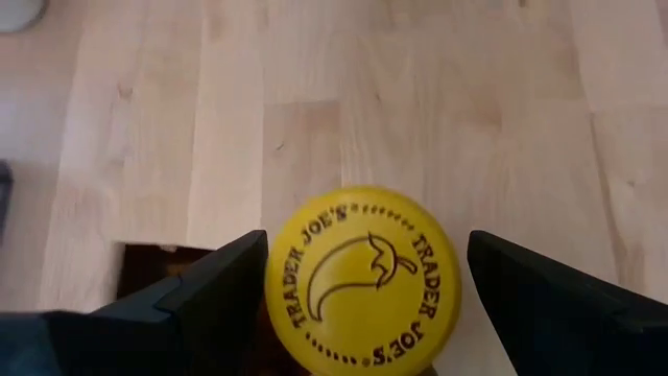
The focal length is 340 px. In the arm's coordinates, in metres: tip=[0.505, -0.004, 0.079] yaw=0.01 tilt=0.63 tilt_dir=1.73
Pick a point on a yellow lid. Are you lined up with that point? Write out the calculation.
Yellow lid: at (362, 287)
Where the gripper would land if lowered straight down: (368, 250)
Offset right in the image ~ -0.001 m
Offset up in the image ~ -0.012 m
Image right, in the arm's axes = (cos(yaw), sin(yaw)) = (cos(0.01), sin(0.01)) = (1.000, 0.010)
Image up, in the arm's axes = (-sin(yaw), cos(yaw)) = (-0.010, 1.000)
Move = offset right * image right + offset up * image up = -0.001 * (1.000, 0.010) + (-0.012) * (-0.010, 1.000) = (-0.001, -0.012) m
Goal = tip + move = (0.505, -0.004) + (-0.001, -0.012) = (0.504, -0.016) m
Distance to move = sqrt((-0.001)**2 + (-0.012)**2) = 0.012 m
Lined up (within 0.02 m)? 0.012 < 0.02, so yes
